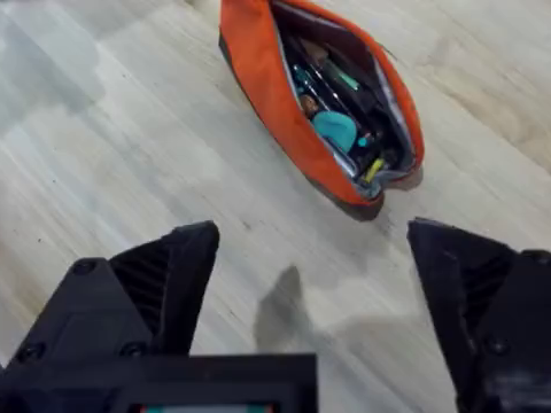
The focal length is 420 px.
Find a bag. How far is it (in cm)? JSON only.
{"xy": [321, 85], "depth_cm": 36.1}
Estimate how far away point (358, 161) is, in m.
0.348
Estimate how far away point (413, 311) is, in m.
0.349
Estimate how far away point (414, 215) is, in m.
0.364
